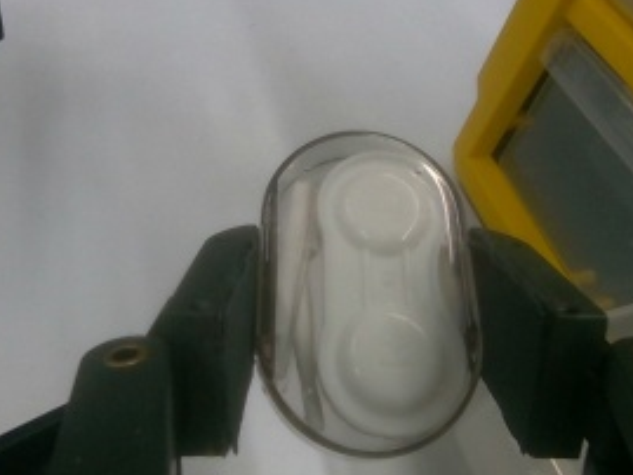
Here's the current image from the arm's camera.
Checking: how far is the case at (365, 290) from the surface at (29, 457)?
~51 millimeters.
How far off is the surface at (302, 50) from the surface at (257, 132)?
~88 millimeters.
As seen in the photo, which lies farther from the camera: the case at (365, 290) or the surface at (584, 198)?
The surface at (584, 198).
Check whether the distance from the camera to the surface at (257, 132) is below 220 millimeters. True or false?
False.
